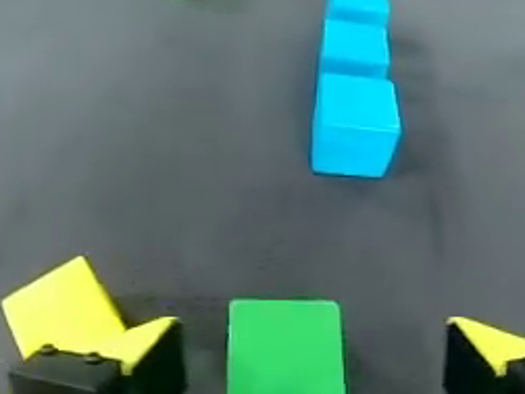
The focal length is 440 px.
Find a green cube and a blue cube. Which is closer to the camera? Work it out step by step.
Green cube: at (286, 345), depth: about 10.1 cm
Blue cube: at (355, 121), depth: about 16.3 cm
Compare the depths: 10.1 < 16.3
Closer to the camera: green cube
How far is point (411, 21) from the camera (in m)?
0.272
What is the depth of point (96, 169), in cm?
16.3
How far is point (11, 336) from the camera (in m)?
0.113
